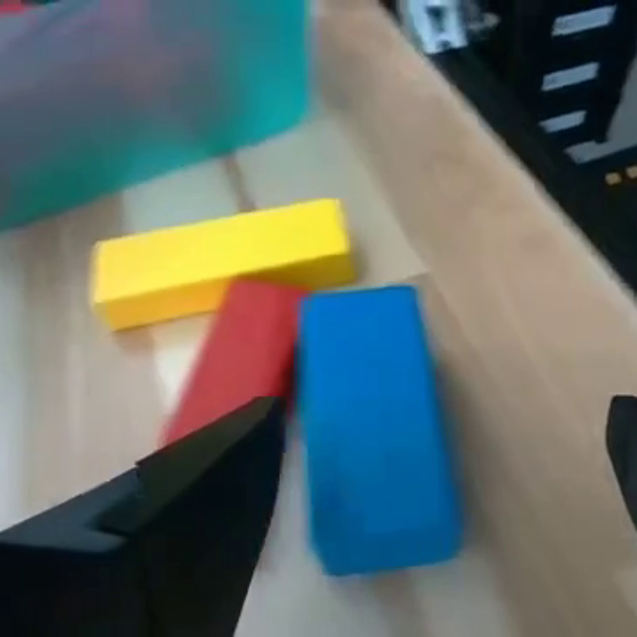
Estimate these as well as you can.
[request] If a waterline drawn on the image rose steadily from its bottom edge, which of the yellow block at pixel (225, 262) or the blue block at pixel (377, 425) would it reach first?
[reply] the blue block
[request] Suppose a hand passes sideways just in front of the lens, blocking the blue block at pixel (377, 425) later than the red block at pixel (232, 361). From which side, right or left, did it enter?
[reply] left
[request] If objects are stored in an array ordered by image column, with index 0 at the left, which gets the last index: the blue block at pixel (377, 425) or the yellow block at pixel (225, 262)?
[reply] the blue block
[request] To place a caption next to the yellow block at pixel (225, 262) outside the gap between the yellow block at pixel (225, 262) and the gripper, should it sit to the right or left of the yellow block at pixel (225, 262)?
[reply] left
